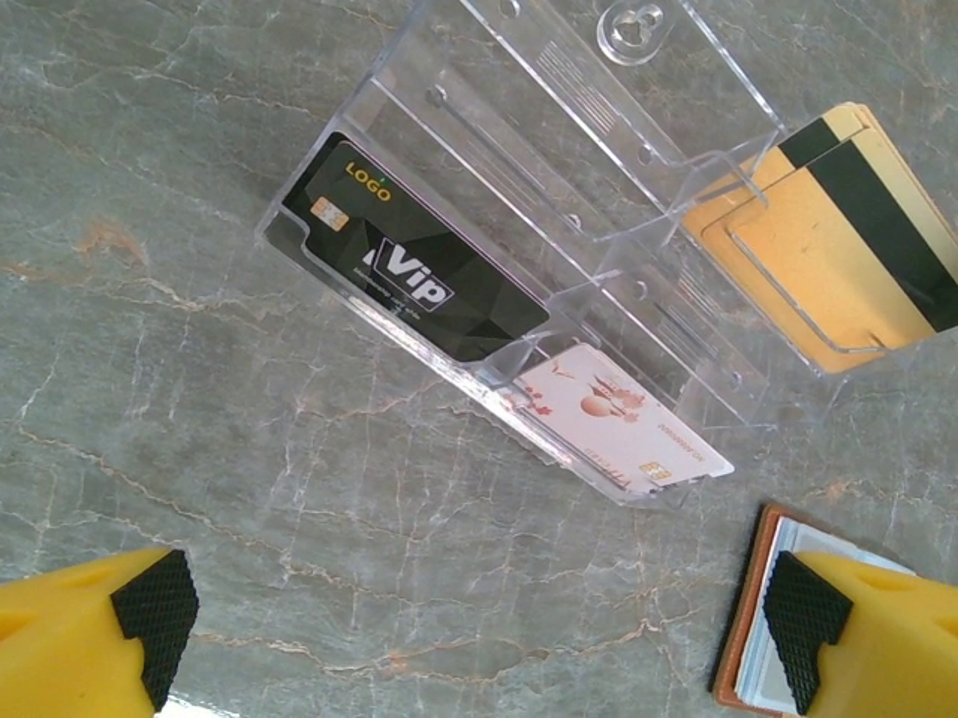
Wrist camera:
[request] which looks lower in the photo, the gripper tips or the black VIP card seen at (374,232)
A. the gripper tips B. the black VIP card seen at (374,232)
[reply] A.
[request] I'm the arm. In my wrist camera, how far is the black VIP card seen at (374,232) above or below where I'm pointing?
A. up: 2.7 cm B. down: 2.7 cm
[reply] A.
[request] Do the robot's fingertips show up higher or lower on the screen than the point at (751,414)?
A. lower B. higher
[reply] A.
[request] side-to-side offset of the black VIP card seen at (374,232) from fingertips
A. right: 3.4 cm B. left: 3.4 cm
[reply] B.
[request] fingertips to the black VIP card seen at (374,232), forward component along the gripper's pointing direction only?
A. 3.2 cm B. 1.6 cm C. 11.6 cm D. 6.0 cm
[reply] C.
